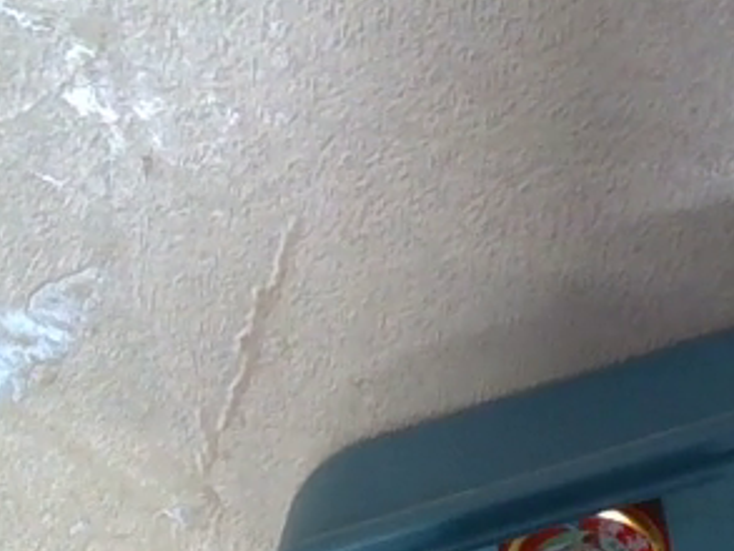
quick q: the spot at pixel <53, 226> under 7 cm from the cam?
No
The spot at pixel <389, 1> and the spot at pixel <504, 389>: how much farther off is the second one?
Approximately 2.5 cm
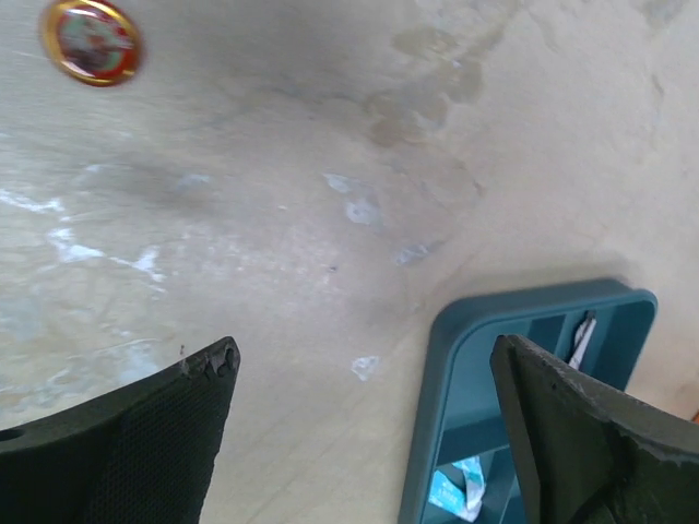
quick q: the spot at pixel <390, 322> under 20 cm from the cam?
No
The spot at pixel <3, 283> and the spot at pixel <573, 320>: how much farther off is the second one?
Approximately 11.5 cm
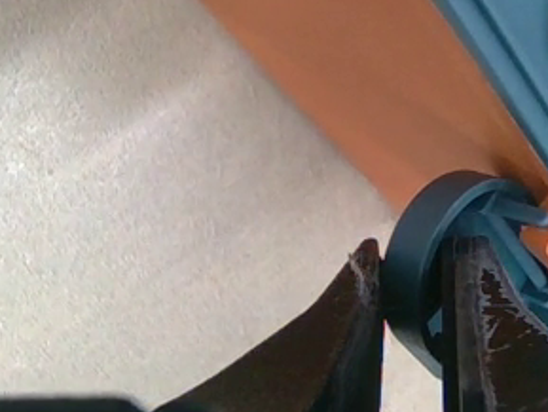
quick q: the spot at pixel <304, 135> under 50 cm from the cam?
Yes
